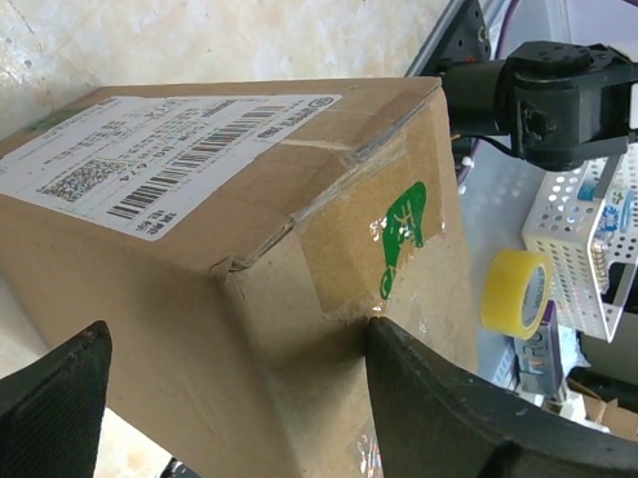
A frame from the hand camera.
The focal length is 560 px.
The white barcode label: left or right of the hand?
For the white barcode label, it's left.

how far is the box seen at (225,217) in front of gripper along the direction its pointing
About 1.2 cm.

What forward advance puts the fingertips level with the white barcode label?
Roughly 5.8 cm ahead of the tips.

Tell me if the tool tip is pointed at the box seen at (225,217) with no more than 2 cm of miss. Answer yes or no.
no

